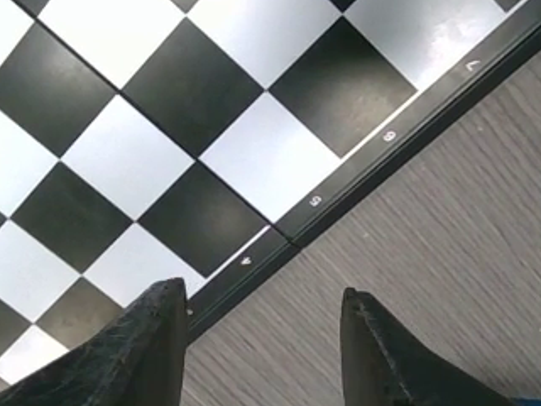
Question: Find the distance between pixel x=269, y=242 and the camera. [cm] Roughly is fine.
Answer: 24 centimeters

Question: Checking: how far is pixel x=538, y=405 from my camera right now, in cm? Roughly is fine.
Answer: 28 centimeters

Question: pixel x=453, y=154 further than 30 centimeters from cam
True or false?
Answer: false

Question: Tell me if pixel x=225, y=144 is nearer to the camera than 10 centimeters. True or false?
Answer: false

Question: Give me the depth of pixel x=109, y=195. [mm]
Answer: 242 millimeters

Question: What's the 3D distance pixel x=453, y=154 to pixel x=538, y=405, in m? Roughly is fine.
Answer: 0.11 meters

